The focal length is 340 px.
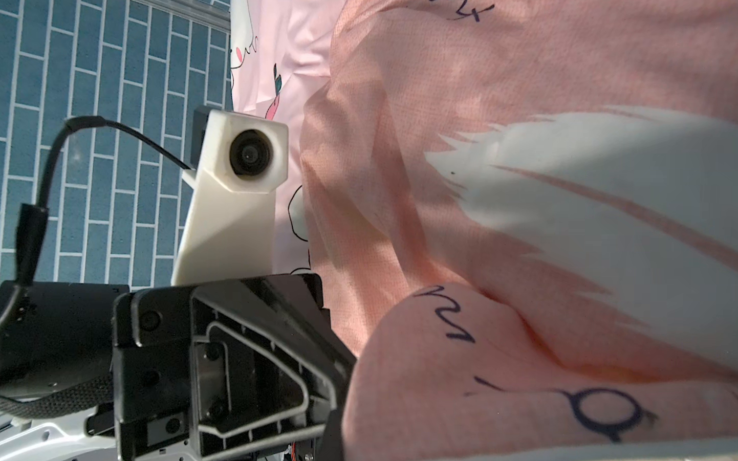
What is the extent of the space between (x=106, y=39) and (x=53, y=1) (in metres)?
0.096

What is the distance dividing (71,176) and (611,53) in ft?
2.757

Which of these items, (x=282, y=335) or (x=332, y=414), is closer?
(x=332, y=414)

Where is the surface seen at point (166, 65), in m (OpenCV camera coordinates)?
(-0.451, -0.341, 0.719)

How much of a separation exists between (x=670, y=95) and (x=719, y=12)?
2.3 cm

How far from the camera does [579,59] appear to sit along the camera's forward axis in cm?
13.1

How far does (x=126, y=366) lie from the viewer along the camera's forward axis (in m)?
0.123

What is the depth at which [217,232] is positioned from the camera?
147 millimetres

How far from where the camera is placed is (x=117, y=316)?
0.129m

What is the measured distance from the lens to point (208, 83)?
77.7 centimetres

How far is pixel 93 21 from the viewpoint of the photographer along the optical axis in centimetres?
63.7

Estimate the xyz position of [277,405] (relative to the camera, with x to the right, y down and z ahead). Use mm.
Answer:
(-34, 60, 126)

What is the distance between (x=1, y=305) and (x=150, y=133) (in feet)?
2.200

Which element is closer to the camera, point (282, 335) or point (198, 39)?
point (282, 335)

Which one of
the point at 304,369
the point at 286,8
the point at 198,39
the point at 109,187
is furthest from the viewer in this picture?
the point at 198,39

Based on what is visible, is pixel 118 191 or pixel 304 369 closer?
pixel 304 369

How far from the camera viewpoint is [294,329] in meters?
0.127

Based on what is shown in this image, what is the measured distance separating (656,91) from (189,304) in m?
0.178

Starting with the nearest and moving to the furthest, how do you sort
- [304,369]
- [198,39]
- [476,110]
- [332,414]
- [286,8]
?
[332,414] < [304,369] < [476,110] < [286,8] < [198,39]

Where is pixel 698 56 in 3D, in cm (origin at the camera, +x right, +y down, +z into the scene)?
(9.5, -4.8, 10.8)

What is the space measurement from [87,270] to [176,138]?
1.027 ft

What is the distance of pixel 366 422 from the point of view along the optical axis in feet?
0.246

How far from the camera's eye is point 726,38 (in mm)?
104
